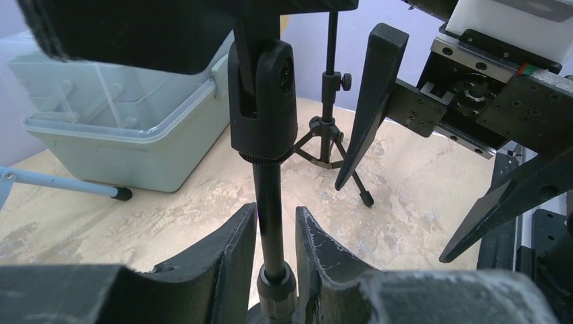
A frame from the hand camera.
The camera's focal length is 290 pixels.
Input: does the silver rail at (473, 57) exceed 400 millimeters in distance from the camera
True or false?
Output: False
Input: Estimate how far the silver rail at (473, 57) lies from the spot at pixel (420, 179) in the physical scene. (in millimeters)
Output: Roughly 314 millimeters.
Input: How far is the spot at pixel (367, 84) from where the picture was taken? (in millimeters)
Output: Roughly 193 millimeters from the viewpoint.
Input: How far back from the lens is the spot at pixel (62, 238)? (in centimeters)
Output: I'd say 37.9 centimeters.
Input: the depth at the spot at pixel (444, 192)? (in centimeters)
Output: It's about 42.3 centimeters away.
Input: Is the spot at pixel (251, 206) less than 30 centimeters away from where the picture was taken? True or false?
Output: True
